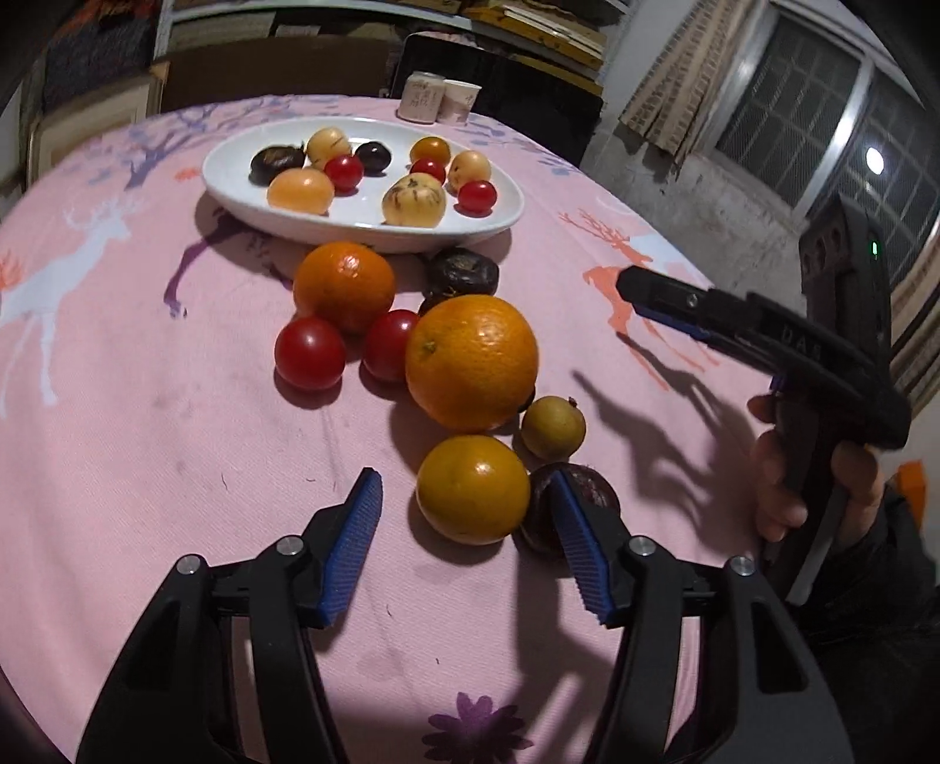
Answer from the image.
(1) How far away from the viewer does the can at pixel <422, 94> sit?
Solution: 43.0 cm.
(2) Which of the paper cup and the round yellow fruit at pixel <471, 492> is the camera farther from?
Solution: the paper cup
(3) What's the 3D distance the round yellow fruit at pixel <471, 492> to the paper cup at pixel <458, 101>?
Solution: Roughly 63.1 cm.
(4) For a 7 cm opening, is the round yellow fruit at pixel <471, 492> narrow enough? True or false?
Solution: true
